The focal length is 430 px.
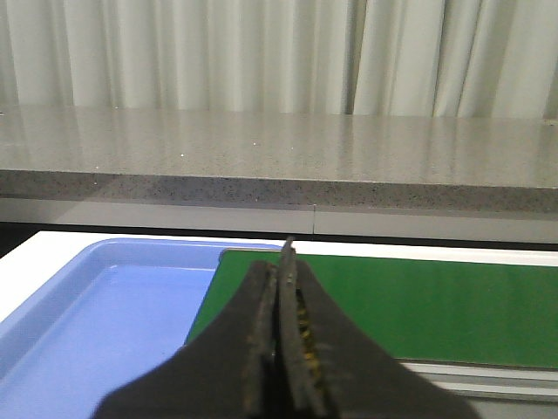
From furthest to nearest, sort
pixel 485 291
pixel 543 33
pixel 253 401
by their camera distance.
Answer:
pixel 543 33
pixel 485 291
pixel 253 401

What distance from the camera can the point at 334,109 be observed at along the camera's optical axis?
1.202 m

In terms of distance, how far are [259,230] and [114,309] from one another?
0.819 feet

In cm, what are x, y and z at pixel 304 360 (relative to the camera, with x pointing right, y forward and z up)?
(0.4, 7.4, -2.9)

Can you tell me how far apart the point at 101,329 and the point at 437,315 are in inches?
12.48

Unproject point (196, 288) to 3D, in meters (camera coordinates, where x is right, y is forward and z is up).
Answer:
(-0.097, 0.500, -0.115)

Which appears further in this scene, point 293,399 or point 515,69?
point 515,69

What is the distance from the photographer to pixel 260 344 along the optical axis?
78 mm

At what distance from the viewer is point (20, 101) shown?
1.205 m

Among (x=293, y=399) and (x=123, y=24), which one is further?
(x=123, y=24)

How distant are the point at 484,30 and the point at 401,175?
69.6 cm

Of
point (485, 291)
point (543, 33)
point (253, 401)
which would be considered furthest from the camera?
point (543, 33)

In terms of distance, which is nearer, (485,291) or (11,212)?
(485,291)

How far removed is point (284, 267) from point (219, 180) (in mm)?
509

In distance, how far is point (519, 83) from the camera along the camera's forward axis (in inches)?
46.05

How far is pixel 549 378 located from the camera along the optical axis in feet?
0.963

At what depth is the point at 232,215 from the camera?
0.642m

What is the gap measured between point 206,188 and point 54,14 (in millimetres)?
875

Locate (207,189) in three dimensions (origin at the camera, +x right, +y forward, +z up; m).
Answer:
(-0.104, 0.620, 0.000)

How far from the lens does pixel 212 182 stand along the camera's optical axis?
0.615 m

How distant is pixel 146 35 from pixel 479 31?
877mm

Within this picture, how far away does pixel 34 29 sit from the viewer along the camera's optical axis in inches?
45.70

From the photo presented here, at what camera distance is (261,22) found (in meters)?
1.160
